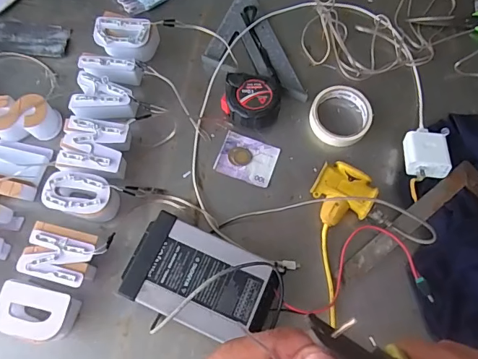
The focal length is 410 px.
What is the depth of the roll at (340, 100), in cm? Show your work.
Endpoints: (308, 116), (373, 116)
Physical size ≈ 9.6 cm
Size in the image = 373 - 308 = 65 px
Distance from the camera = focal length * physical size / size in the image = 410 * 9.6 / 65 = 60.6 cm
